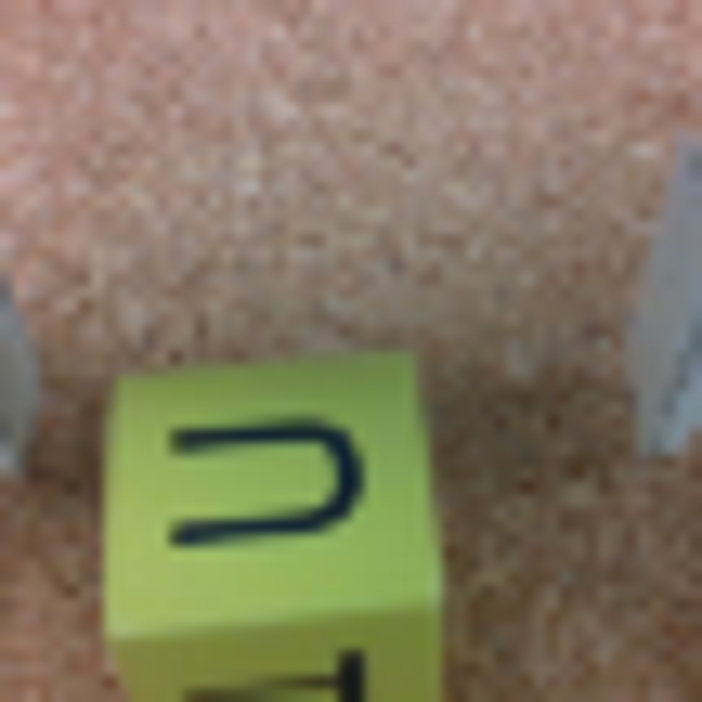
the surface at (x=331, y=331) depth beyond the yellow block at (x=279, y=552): 63 millimetres
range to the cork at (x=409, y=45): 244 millimetres
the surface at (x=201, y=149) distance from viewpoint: 229 millimetres
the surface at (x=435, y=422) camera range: 198 millimetres
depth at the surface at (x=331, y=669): 152 millimetres
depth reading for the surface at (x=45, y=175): 225 millimetres
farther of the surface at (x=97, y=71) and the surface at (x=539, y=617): the surface at (x=97, y=71)
